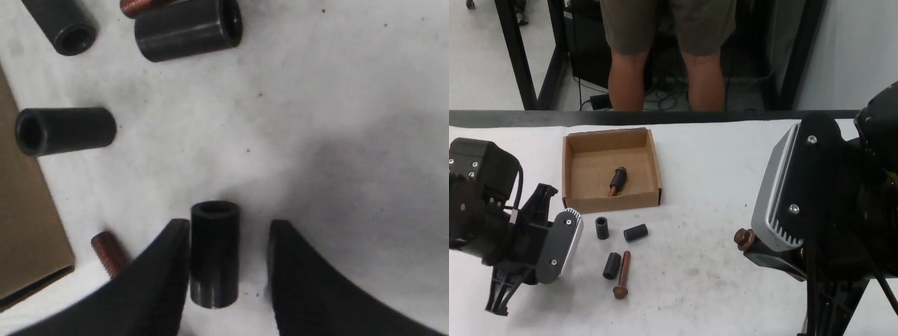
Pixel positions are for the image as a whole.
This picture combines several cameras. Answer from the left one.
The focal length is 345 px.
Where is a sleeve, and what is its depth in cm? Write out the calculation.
Position in the image: (215, 255)
Opposite edges: (213, 308), (215, 201)
Size in pixels = √((215 - 213)² + (308 - 201)²) = 107 px
Physical size ≈ 3.6 cm
Depth = focal length · physical size / size in pixels = 345 · 3.6 / 107 = 11.6 cm
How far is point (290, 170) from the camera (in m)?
0.119
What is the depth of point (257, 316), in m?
0.132
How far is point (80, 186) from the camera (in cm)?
16.2
